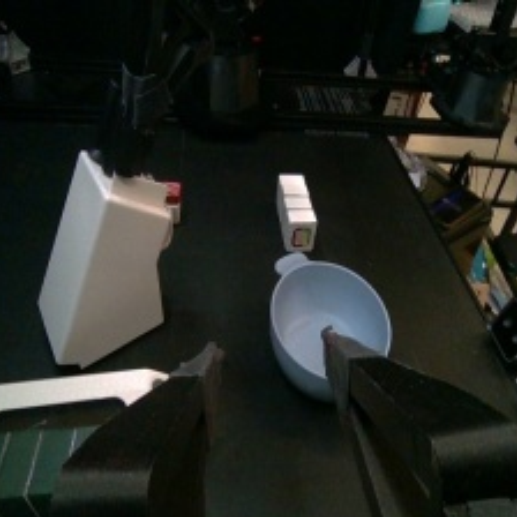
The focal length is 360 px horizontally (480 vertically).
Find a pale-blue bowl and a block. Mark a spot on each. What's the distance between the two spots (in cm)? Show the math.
Pale-blue bowl: at (319, 289), depth ≈ 42.3 cm
Block: at (100, 243), depth ≈ 31.7 cm
Offset across the image ≈ 21.0 cm
Depth offset = 42.3 - 31.7 = 10.6 cm
Straight-line distance = √(offset across the image² + depth offset²) = √(21.0² + 10.6²) = 23.5 cm
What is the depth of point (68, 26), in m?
0.72
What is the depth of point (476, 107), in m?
0.67
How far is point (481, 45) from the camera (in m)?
0.64
